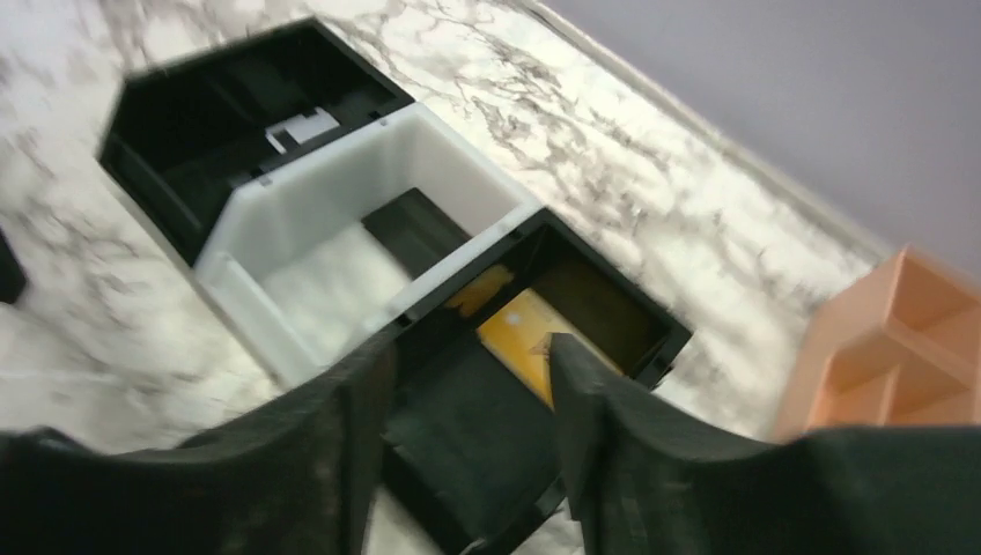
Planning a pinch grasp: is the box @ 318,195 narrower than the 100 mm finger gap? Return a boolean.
false

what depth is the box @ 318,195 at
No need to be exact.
323 mm

